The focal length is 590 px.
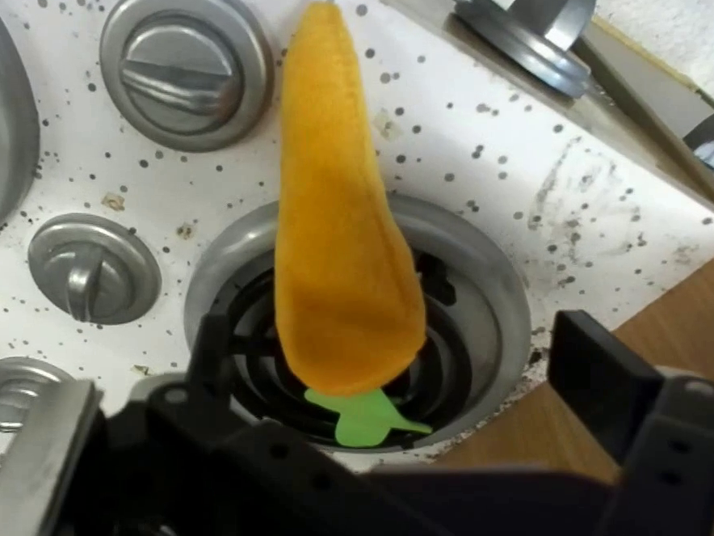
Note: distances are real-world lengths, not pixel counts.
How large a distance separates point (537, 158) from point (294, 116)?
76mm

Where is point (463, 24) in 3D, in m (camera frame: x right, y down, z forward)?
(0.032, -0.075, 0.186)

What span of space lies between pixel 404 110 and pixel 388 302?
0.061 metres

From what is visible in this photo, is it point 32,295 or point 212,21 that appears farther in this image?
point 32,295

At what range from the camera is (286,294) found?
0.528 feet

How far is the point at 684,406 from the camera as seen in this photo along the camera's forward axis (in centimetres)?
10.9

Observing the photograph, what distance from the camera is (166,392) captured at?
0.111 metres

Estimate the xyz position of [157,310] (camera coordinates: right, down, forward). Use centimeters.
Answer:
(-8.2, 1.7, 23.6)

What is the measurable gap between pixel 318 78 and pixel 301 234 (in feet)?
0.138

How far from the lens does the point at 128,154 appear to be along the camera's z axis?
19.5 cm

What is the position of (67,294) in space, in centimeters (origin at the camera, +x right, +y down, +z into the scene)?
(-11.3, 1.0, 22.0)

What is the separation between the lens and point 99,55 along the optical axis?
0.564 feet

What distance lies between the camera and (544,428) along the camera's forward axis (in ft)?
0.763

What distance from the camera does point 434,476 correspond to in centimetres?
9.4

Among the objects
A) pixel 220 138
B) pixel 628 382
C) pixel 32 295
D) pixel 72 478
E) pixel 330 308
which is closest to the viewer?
pixel 72 478

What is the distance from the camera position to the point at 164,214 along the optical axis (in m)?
0.209

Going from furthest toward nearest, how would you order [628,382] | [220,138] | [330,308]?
[220,138], [330,308], [628,382]

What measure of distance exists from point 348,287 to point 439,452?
149 millimetres

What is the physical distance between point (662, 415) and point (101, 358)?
22.4 cm

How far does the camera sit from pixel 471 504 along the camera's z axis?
89mm

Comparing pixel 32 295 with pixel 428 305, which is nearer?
pixel 428 305

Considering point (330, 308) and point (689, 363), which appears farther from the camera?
point (689, 363)

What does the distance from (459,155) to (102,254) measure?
132 mm
